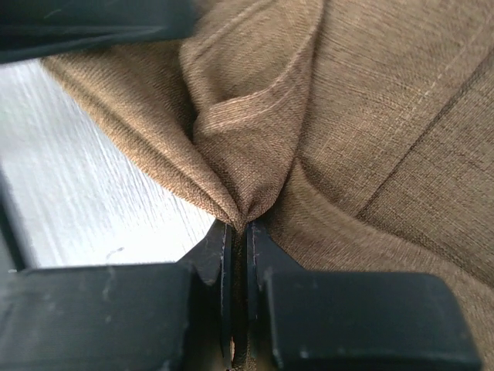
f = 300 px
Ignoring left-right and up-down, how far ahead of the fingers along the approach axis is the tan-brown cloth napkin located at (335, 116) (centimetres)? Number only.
2.6
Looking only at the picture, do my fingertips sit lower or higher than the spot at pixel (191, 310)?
Higher.
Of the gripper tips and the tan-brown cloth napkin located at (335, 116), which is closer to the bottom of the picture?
The gripper tips.
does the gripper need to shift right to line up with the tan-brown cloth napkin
Yes.
